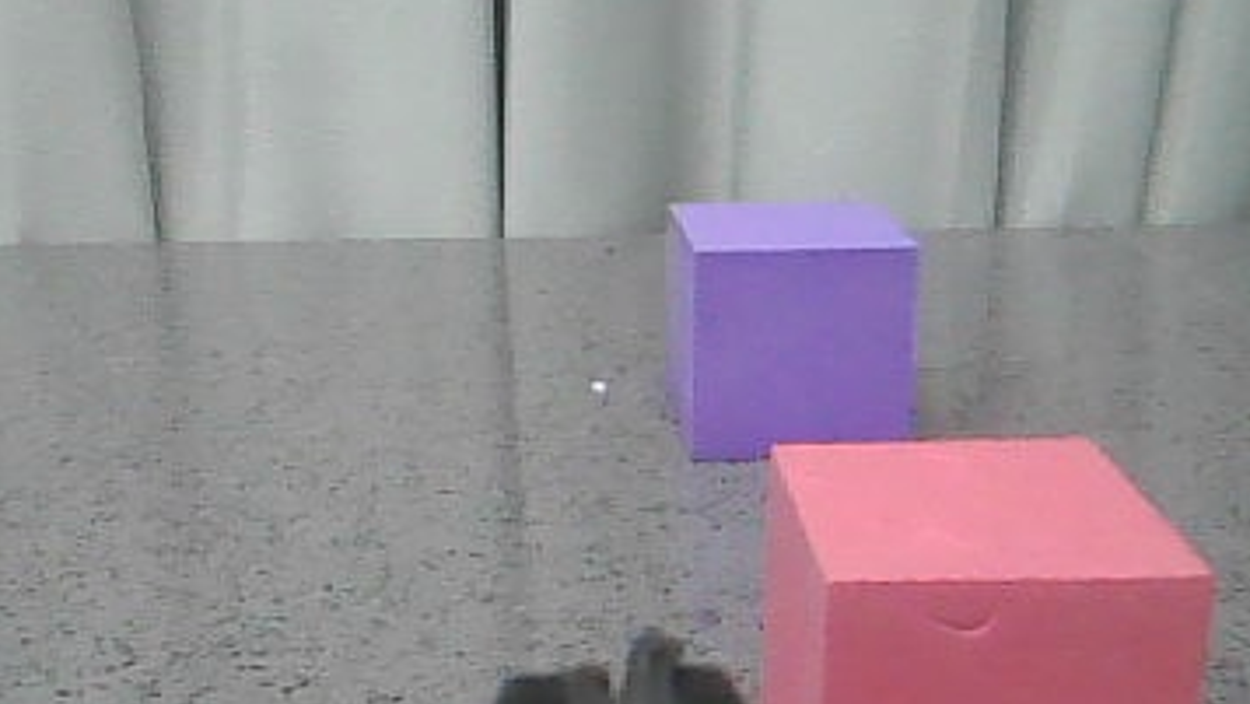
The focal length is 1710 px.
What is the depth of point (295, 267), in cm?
68.6
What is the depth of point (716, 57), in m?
0.716
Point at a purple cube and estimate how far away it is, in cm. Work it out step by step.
Position in the image: (793, 341)
Edges: (670, 332), (915, 332)
Size in pixels = 915 - 670 = 245 px
Physical size ~ 6.7 cm
Distance = focal length * physical size / size in pixels = 1710 * 6.7 / 245 = 46.8 cm
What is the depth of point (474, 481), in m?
0.463
